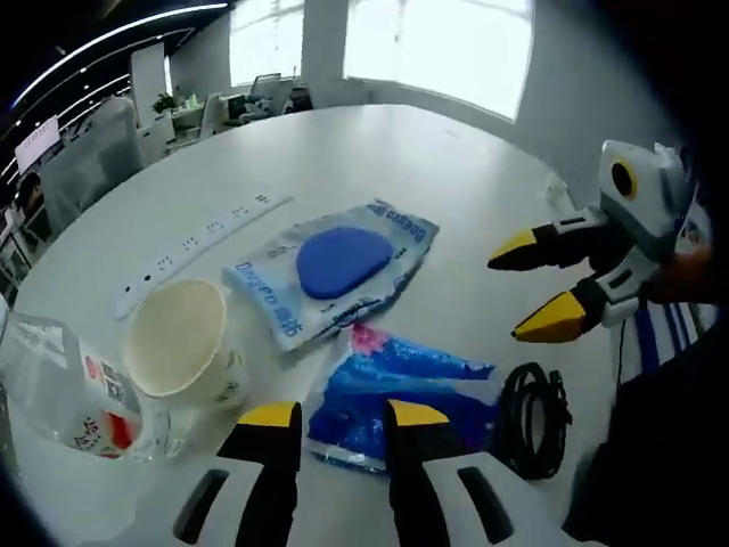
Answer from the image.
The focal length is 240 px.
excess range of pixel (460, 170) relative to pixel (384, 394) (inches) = 10
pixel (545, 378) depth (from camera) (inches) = 6
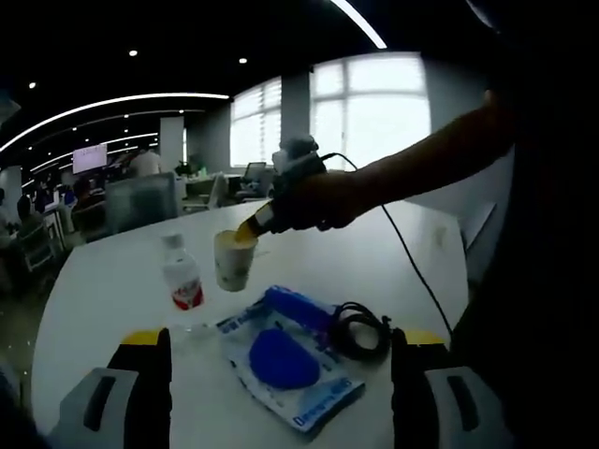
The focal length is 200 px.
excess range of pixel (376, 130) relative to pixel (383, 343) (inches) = 67
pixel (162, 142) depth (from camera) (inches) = 156
